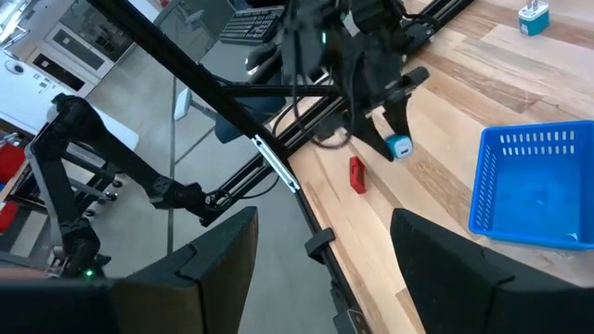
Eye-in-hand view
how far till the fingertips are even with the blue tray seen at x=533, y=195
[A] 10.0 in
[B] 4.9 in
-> [A] 10.0 in
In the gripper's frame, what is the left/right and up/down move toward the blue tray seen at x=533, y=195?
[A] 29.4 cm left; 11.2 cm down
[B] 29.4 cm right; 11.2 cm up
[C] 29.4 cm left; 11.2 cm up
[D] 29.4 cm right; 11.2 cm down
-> [D] 29.4 cm right; 11.2 cm down
